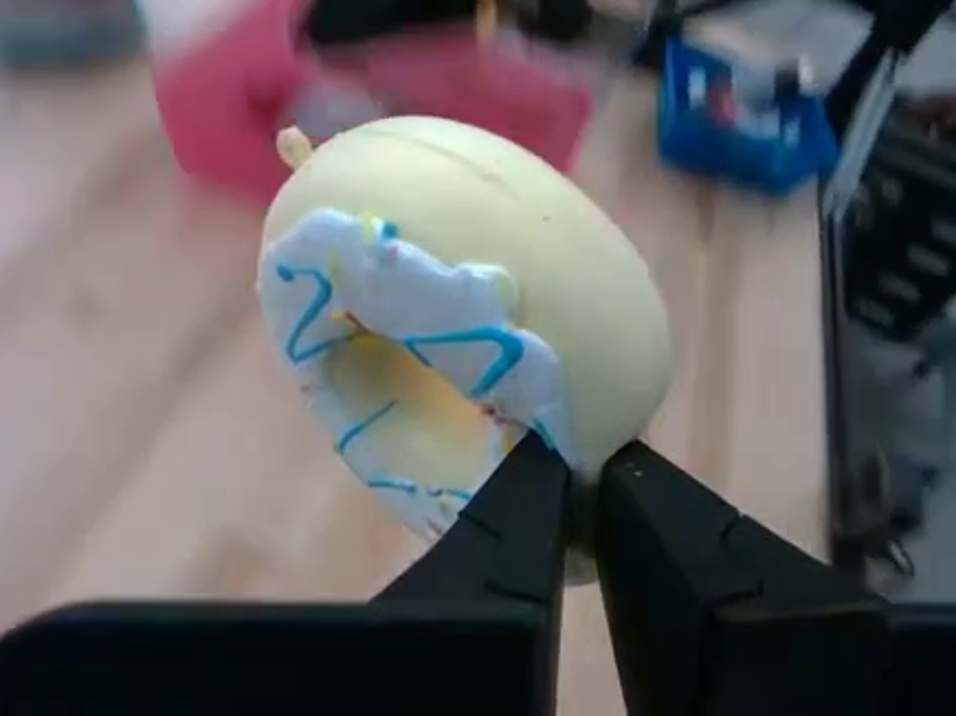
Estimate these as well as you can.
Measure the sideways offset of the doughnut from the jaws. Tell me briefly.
Something like 1.6cm left.
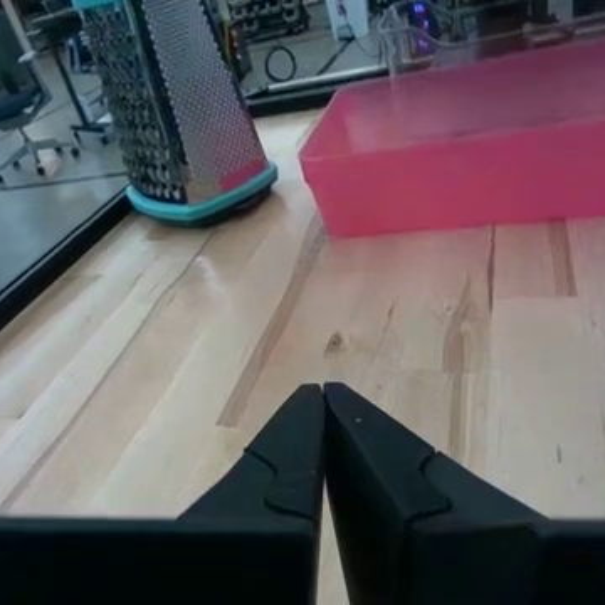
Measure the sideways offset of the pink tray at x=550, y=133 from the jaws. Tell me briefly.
Something like 15.3cm right.
